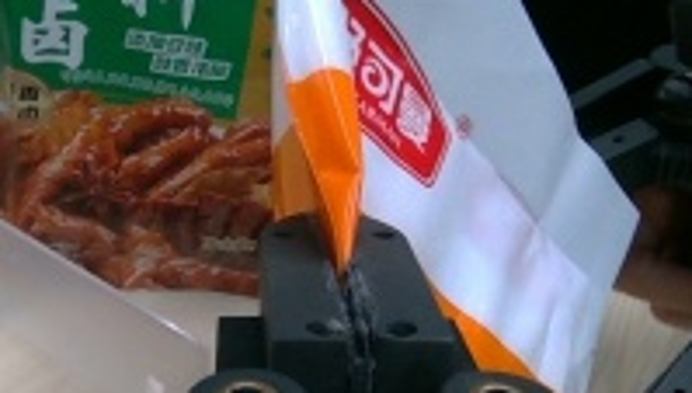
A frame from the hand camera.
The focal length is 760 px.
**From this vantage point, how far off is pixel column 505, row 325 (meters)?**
0.180 m

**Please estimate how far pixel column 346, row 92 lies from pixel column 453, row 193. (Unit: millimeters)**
70 mm

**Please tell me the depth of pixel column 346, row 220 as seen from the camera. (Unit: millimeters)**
99 mm

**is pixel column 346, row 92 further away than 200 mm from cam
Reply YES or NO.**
NO

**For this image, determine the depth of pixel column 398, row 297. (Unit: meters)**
0.089 m

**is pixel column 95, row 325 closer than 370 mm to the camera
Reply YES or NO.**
YES

